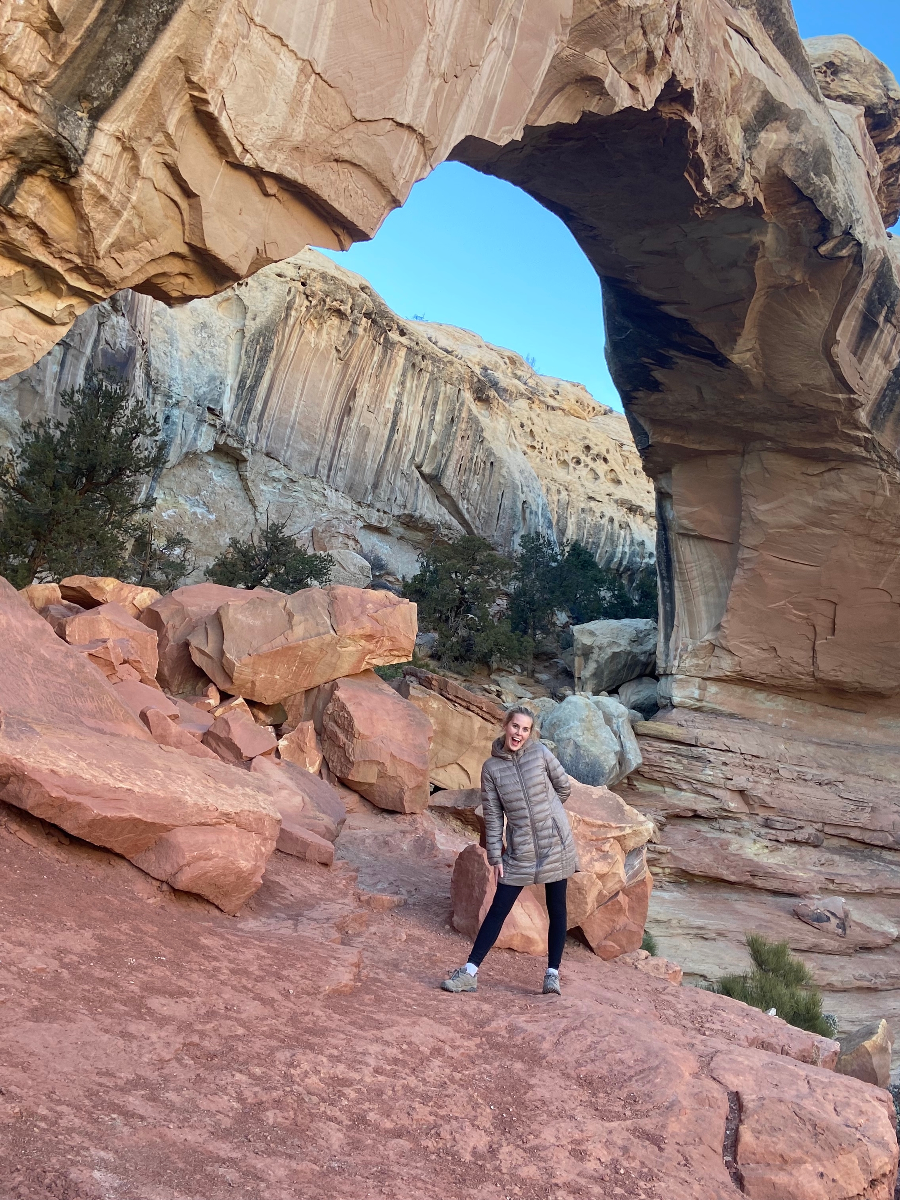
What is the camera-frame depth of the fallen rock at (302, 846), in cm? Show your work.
Edge pixels: (278, 834), (334, 854)
Physical size across the view ≈ 38.4 cm
Size in pixels = √((334 − 278)² + (854 − 834)²) = 59 px
Focal length ≈ 930 px
Depth = focal length × physical size ÷ size in pixels = 930 × 38.4 ÷ 59 = 605.3 cm
